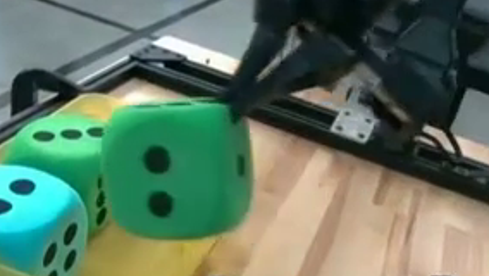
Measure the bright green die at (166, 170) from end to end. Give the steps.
True size ≈ 8.8 cm
Edges: (105, 170), (252, 170)
Size in pixels = 252 - 105 = 147 px
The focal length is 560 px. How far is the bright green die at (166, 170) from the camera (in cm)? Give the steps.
Depth = focal length × true size / size in pixels = 560 × 8.8 / 147 = 33.5 cm
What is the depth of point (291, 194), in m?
0.613
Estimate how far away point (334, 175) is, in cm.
66.8
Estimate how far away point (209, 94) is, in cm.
74.2
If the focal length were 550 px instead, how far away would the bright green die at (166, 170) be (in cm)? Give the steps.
Depth = focal length × true size / size in pixels = 550 × 8.8 / 147 = 32.9 cm
